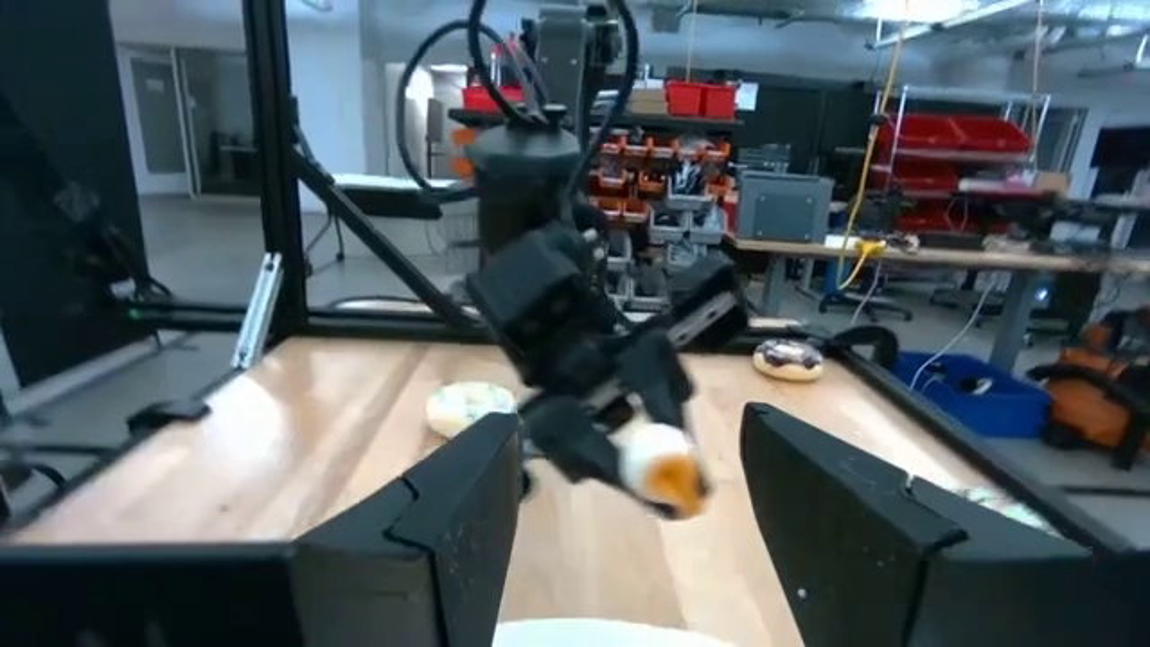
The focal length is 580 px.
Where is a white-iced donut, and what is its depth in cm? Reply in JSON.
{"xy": [464, 401], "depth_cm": 51.3}
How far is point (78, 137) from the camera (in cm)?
227.9
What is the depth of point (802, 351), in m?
0.697
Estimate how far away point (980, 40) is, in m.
4.222
